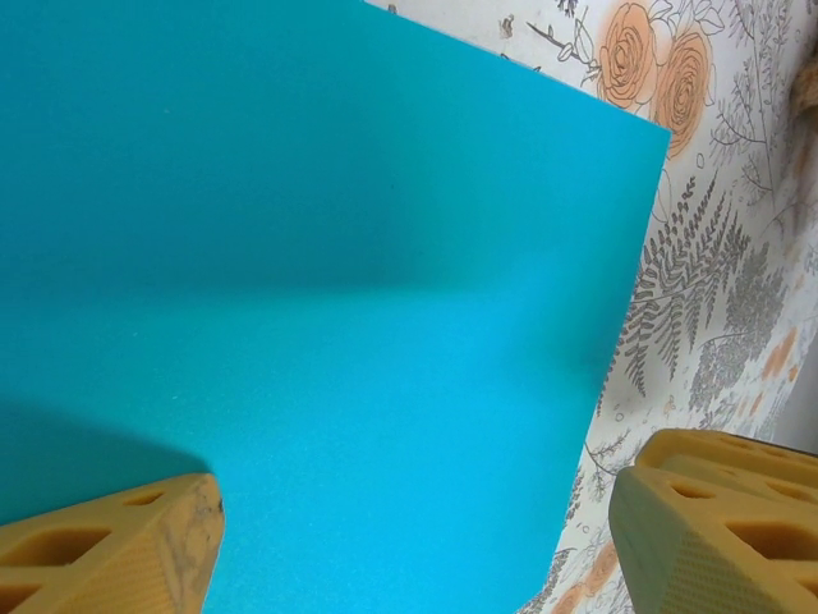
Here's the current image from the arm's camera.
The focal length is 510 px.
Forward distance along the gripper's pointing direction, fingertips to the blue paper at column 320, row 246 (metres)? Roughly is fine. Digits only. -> 0.02
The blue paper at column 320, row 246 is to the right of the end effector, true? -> no
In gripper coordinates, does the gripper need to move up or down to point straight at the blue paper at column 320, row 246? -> up
